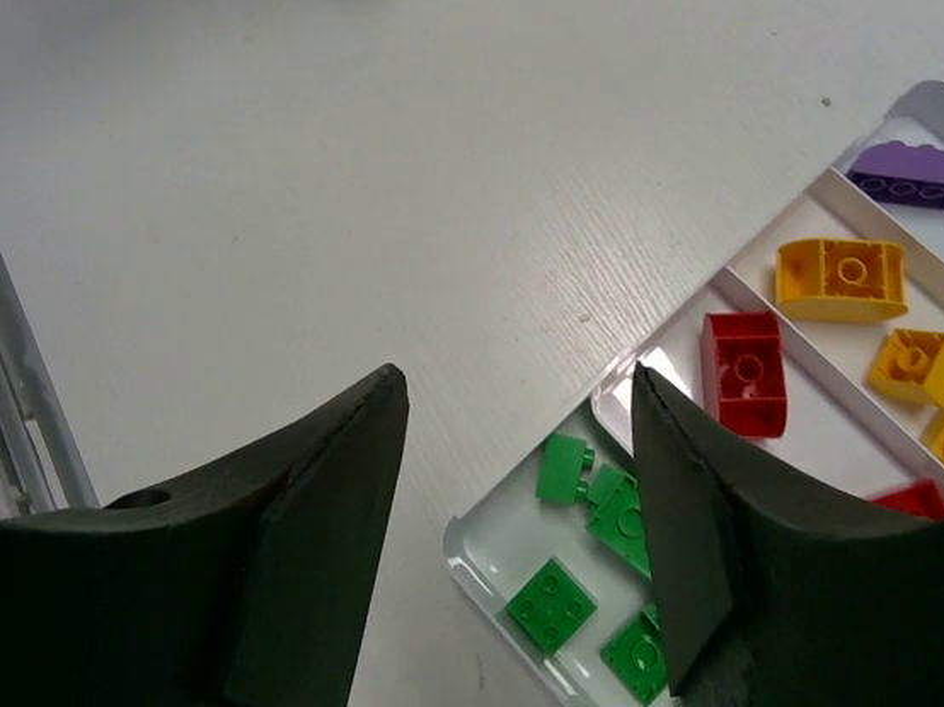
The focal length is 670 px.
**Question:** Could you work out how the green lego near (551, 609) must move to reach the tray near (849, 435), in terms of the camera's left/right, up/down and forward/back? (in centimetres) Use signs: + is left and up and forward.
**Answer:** -15.4, +7.8, +2.6

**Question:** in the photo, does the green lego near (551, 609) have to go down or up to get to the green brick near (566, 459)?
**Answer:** up

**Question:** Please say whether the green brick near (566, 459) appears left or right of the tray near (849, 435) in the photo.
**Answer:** left

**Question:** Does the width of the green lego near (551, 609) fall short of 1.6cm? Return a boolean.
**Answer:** False

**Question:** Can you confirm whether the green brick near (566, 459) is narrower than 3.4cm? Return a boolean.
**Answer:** True

